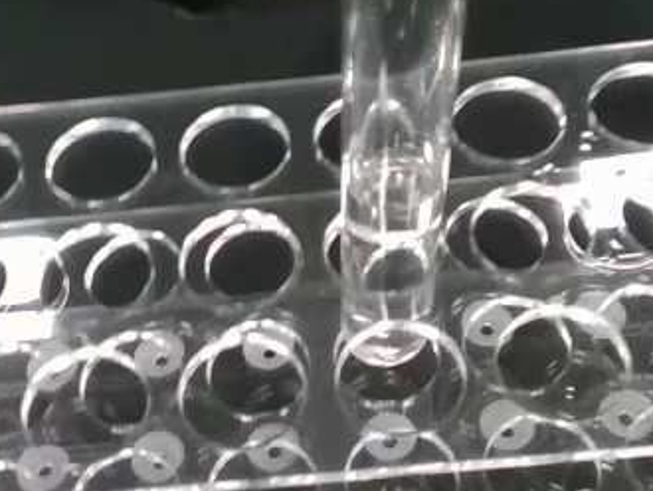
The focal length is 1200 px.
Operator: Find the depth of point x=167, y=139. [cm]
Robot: 21.5cm.
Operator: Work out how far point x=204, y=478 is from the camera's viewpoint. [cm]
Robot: 20.4cm.
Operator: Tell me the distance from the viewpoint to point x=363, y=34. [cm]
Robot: 15.5cm.
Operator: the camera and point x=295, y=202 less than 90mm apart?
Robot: No.
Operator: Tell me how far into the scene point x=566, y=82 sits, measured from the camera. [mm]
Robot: 217mm.
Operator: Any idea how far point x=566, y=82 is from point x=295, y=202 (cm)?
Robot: 5.3cm.
